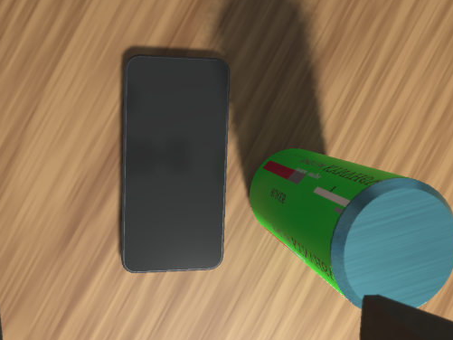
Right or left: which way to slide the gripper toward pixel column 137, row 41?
Left.
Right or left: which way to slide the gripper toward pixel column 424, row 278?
Right.
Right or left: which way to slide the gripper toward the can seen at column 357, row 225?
Right.
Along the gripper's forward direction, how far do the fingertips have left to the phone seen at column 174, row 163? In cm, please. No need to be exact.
16cm.
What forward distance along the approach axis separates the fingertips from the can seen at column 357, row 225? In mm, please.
61mm.
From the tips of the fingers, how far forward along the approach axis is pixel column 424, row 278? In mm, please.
64mm.
